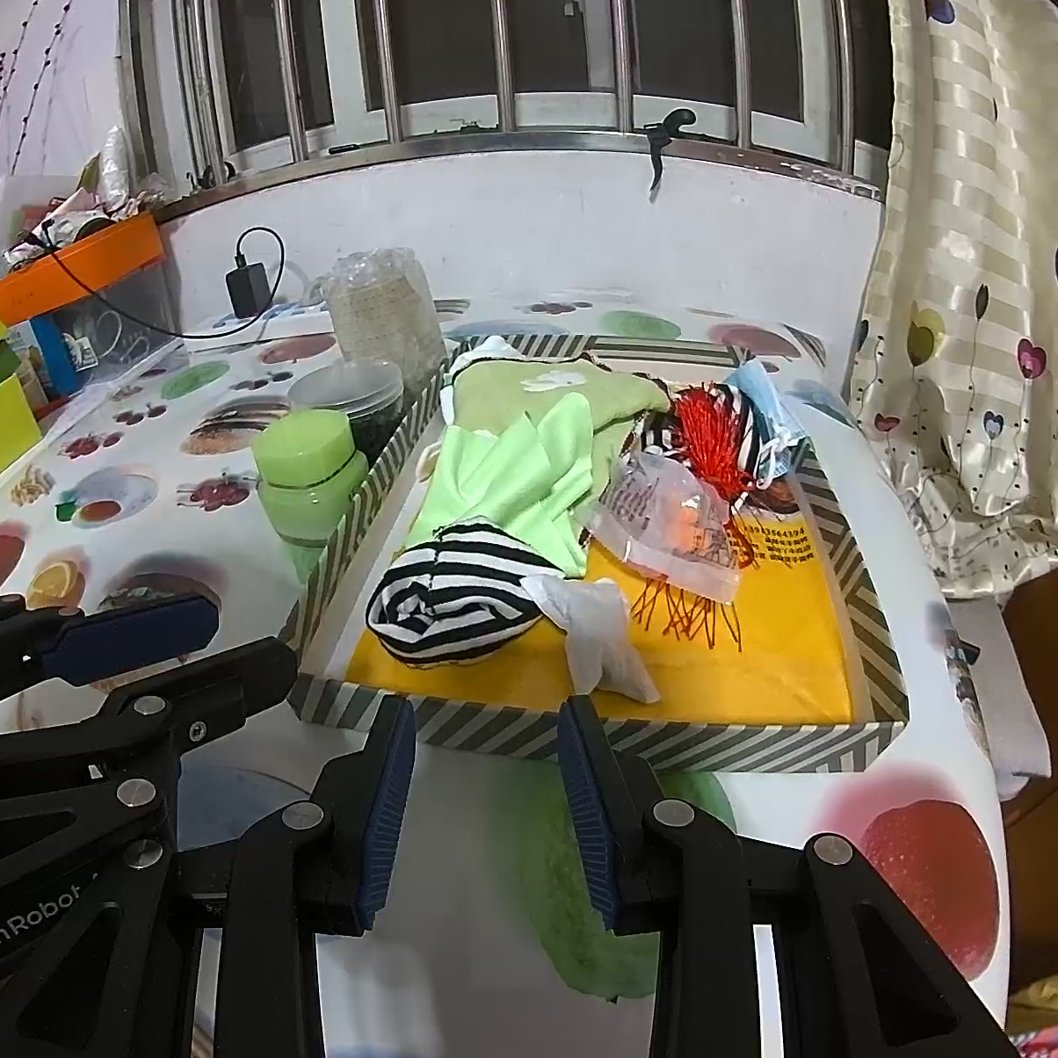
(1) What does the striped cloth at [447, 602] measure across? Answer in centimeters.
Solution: 5.5cm
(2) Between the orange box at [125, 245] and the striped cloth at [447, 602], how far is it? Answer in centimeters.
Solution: 71.5cm
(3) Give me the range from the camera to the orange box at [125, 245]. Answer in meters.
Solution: 0.502m
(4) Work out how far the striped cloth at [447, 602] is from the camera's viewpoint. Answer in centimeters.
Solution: 19.2cm
